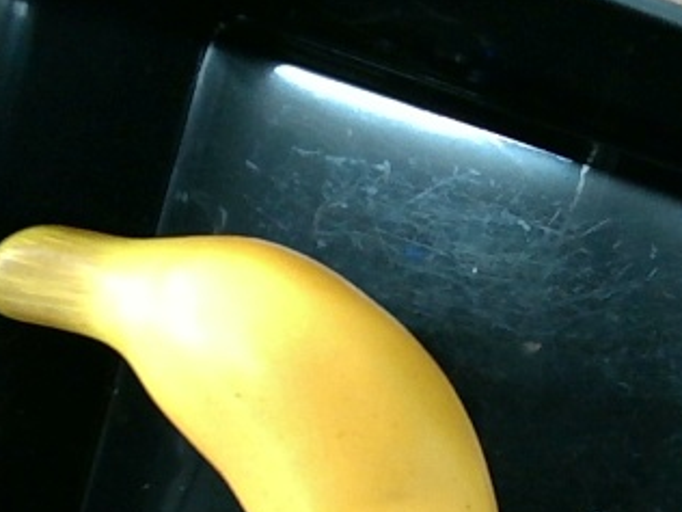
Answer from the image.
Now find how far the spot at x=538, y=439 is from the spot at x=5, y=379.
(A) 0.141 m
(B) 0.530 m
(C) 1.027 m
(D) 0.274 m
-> (A)
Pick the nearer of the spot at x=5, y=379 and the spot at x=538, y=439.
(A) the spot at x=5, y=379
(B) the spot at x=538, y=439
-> (A)
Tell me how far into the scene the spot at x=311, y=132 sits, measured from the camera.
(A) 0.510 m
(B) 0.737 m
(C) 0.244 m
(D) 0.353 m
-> (C)
